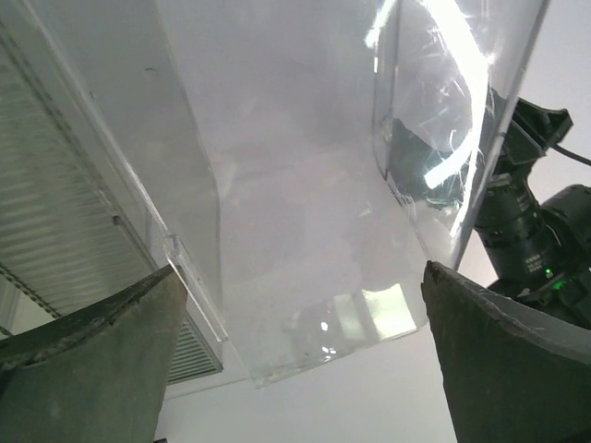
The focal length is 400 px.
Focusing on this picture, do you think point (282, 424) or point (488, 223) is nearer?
point (488, 223)

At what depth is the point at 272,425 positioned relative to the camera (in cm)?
56.6

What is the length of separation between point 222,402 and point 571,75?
2.039 feet

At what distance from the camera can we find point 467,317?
105 millimetres

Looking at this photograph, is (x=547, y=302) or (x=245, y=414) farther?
(x=245, y=414)

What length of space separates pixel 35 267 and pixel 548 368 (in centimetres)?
18.7

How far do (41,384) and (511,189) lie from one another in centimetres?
35.7

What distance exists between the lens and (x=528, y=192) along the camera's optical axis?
13.76 inches

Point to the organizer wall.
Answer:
(311, 185)

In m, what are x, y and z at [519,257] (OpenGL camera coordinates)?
(0.206, -0.034, -0.357)

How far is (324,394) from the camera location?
1.845ft

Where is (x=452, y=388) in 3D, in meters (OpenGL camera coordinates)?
(0.047, -0.050, -0.117)

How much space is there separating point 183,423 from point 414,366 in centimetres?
33.3

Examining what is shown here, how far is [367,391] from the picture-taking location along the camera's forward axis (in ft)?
1.875

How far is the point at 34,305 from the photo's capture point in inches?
7.08

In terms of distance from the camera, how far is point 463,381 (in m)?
0.109

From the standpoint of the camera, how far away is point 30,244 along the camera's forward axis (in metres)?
0.161
